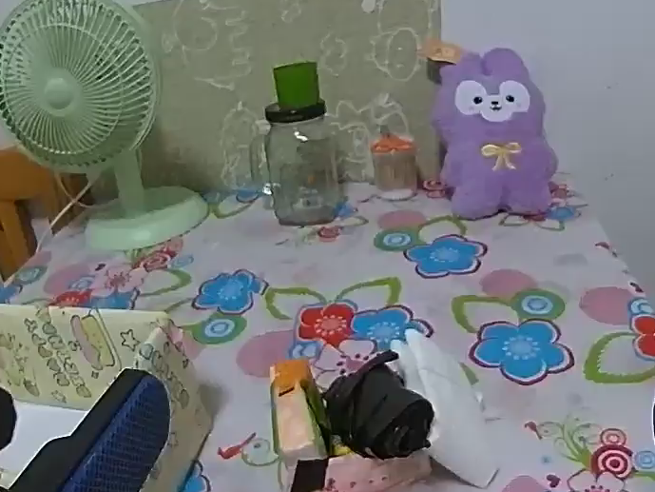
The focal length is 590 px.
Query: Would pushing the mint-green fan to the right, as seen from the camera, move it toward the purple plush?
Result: Yes
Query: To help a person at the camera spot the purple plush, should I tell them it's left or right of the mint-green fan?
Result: Right
